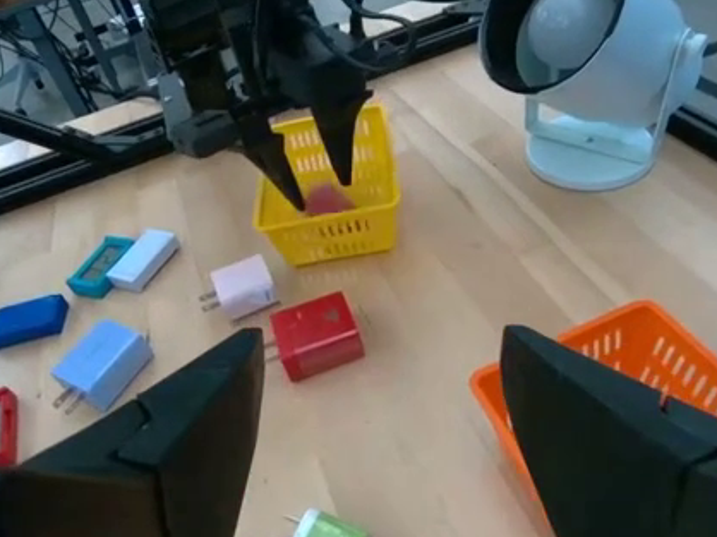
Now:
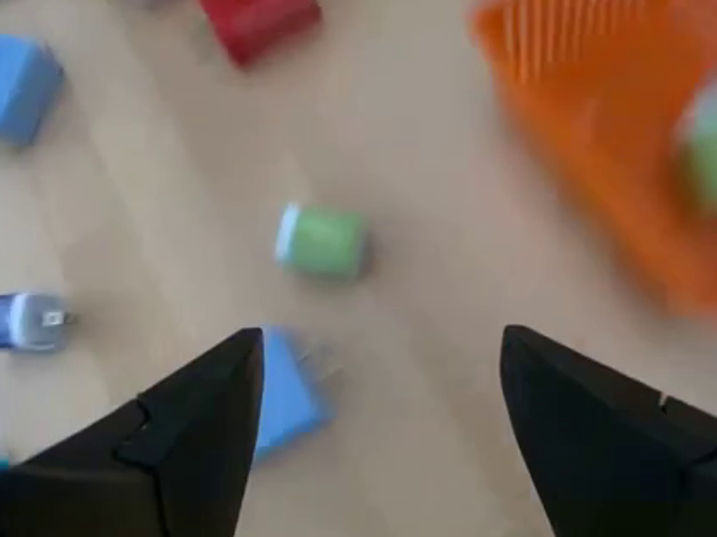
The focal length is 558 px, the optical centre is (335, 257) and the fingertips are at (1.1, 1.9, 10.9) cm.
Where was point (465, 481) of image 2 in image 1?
out of view
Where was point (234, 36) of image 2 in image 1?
[292, 356]
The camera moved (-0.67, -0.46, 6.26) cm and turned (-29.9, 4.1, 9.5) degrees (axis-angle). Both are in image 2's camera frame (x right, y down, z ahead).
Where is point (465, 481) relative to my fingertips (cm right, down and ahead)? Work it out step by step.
Match in image 1: out of view, so can't triangulate
Depth ≈ 22.8 cm
Right of the camera = (x − centre x) × depth ÷ focal length = (465 − 335) × 22.8 ÷ 558 = 5.3 cm
Down from the camera = (y − centre y) × depth ÷ focal length = (481 − 257) × 22.8 ÷ 558 = 9.2 cm
Offset = (right, down, depth) − fingertips = (5.3, 9.2, 22.8) − (1.1, 1.9, 10.9) = (4.2, 7.3, 11.9) cm
Would closing now pinch that exact spot? no
